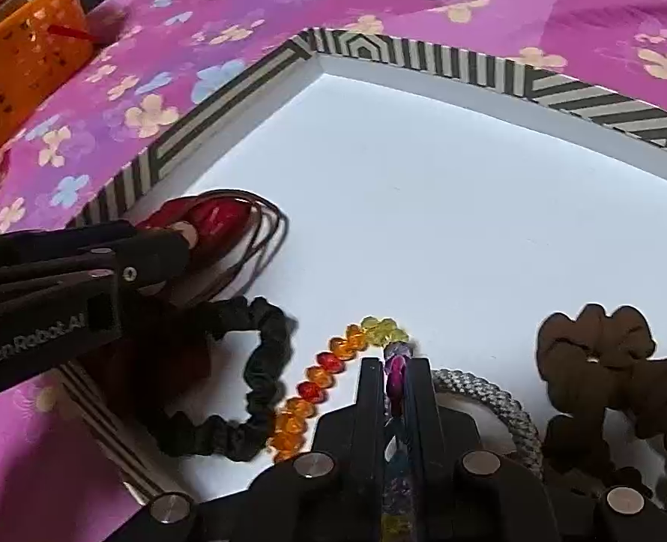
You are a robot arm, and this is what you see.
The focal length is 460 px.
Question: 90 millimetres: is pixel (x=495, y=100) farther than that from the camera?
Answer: yep

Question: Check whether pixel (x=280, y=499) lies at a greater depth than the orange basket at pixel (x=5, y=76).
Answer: nope

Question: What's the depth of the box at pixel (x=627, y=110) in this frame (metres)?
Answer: about 0.161 metres

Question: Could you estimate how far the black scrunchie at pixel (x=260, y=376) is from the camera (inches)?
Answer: about 6.4 inches

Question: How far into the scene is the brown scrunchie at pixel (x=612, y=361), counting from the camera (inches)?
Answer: about 4.7 inches

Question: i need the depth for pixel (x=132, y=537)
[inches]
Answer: about 2.4 inches

